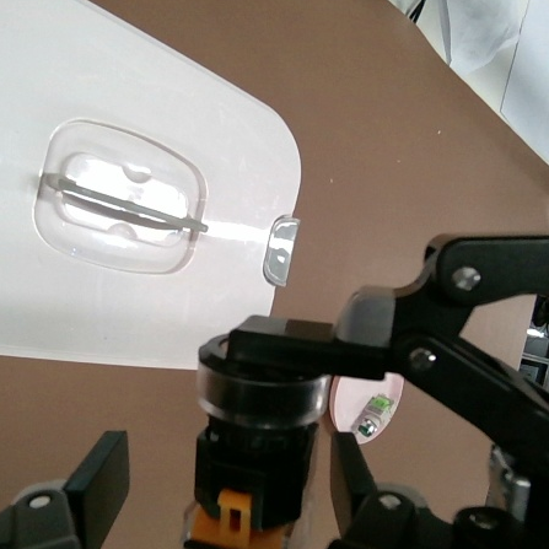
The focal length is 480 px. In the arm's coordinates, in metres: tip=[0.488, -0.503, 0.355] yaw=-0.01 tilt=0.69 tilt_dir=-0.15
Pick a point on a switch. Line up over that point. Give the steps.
Switch: pixel (248, 482)
Spot straight below the gripper: (228, 468)
Gap right in the image ~ -0.003 m
Gap up in the image ~ 0.003 m
Image right, in the arm's axes = (cos(yaw), sin(yaw)) = (cos(-0.01), sin(-0.01)) = (1.000, -0.010)
Image up, in the arm's axes = (-sin(yaw), cos(yaw)) = (0.010, 1.000)
Move = gap right * image right + gap up * image up = -0.003 * (1.000, -0.010) + 0.003 * (0.010, 1.000) = (-0.003, 0.003) m
Target = tip + move = (0.488, -0.503) + (-0.003, 0.003) = (0.485, -0.500) m
Distance to move = sqrt((-0.003)**2 + 0.003**2) = 0.004 m
Already lined up (within 0.02 m)? 0.004 < 0.02, so yes
